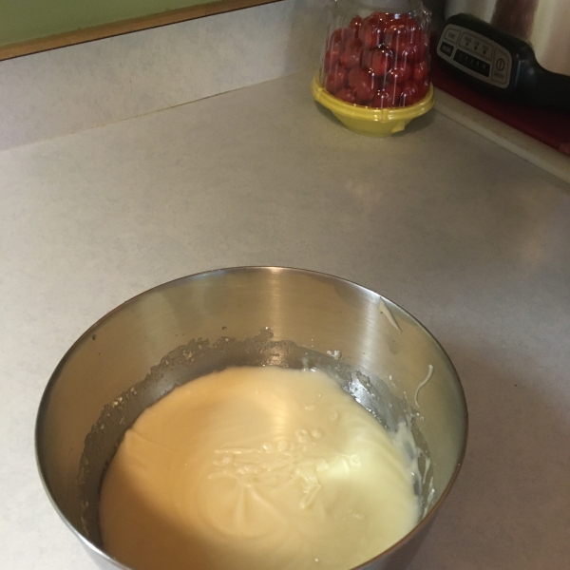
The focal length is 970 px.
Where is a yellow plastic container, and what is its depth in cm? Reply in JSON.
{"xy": [370, 114], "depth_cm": 87.7}
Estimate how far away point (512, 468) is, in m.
0.63
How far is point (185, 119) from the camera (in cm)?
91.4
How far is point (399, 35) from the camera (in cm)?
86.1
